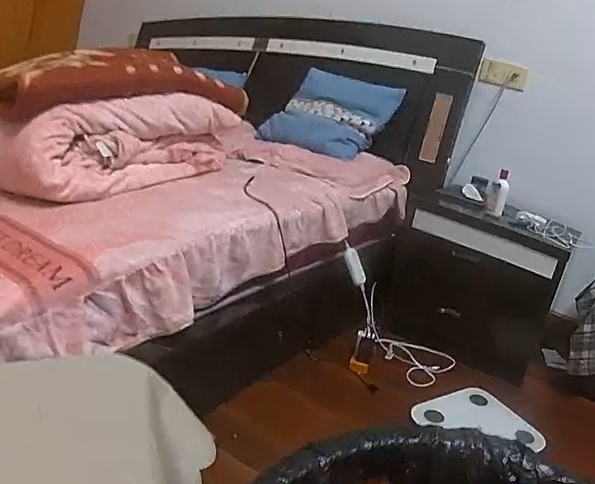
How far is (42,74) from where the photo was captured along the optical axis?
0.95 metres

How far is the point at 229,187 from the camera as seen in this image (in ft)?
4.30

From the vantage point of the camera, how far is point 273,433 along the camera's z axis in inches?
42.75

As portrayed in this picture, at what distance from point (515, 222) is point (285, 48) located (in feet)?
4.12

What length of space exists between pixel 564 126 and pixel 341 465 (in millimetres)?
1574

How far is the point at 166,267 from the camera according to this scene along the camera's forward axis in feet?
3.07

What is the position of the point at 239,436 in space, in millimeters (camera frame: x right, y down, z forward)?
(-143, 431, 1063)

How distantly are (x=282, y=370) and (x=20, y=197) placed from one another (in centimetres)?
84.8

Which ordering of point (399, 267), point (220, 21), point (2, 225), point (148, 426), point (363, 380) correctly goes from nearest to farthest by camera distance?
1. point (148, 426)
2. point (2, 225)
3. point (363, 380)
4. point (399, 267)
5. point (220, 21)

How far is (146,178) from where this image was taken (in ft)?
3.99

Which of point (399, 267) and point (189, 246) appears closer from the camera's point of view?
point (189, 246)

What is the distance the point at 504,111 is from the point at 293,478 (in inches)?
64.13

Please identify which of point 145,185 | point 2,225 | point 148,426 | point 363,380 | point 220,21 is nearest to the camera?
point 148,426

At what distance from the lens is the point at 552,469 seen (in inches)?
12.54

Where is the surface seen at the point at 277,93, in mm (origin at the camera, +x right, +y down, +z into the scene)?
(-106, -642, 2080)

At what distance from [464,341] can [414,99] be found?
35.20 inches

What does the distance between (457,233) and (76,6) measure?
310.6 centimetres

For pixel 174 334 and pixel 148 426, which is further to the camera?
pixel 174 334

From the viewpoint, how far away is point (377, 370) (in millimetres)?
1381

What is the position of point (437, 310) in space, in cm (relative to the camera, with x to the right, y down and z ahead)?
(43.5, 20.8, 148.7)

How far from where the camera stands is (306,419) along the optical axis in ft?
3.76

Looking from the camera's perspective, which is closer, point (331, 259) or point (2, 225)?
point (2, 225)

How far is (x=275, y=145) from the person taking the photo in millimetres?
1727
